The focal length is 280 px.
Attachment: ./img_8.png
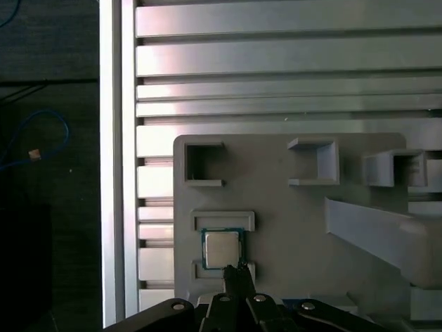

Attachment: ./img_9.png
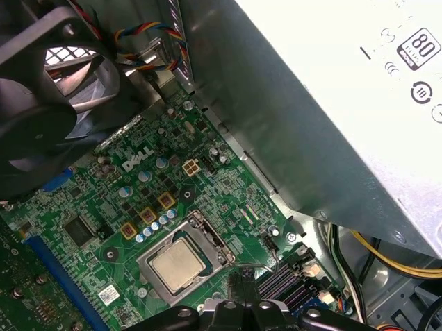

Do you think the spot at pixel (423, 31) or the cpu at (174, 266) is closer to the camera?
The spot at pixel (423, 31).

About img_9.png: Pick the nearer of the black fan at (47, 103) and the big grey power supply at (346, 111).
The big grey power supply.

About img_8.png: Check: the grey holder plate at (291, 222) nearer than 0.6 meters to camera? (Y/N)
Y.

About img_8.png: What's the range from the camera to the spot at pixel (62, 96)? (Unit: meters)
1.180 meters.

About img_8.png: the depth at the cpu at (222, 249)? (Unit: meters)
0.245 meters.

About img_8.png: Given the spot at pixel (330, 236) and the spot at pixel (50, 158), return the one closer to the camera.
The spot at pixel (330, 236).

